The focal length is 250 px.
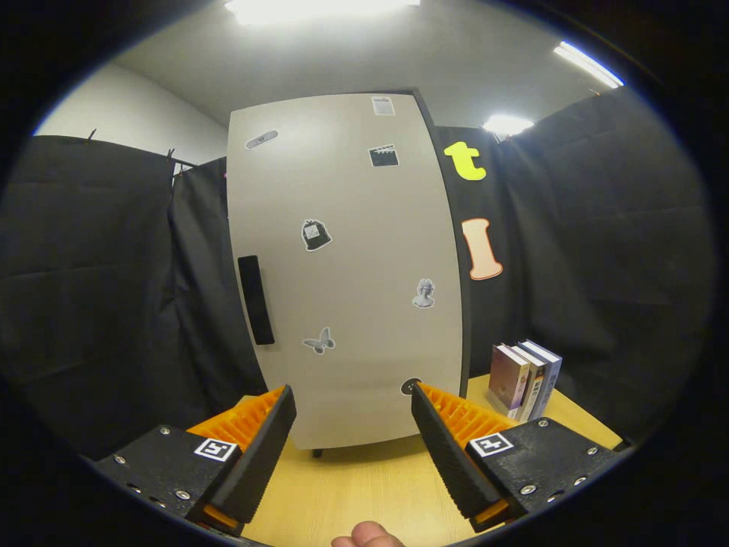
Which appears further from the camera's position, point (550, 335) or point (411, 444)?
point (550, 335)

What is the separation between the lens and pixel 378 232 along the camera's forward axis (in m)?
0.337

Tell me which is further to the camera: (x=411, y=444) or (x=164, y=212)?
(x=164, y=212)

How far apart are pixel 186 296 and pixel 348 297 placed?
0.906m

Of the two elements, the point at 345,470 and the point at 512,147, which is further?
the point at 512,147

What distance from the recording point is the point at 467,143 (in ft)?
3.317

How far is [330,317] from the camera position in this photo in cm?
33.6

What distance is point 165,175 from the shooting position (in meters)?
0.897

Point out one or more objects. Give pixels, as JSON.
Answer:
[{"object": "cabinet", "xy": [348, 266]}, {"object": "wooden table", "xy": [356, 486]}, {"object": "dark vertical handle", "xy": [256, 299]}]

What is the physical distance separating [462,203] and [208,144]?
210.1 centimetres

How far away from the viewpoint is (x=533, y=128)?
0.719 meters

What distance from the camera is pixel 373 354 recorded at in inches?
13.67

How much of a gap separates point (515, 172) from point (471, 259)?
0.557m

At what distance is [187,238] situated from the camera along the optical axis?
2.957ft

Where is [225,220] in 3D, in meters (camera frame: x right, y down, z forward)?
(-0.620, -0.279, 0.970)

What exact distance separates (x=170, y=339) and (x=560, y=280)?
1642 mm

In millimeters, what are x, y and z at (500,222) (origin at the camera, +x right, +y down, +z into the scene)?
(611, -264, 980)

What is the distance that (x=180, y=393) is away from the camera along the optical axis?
71.5 centimetres
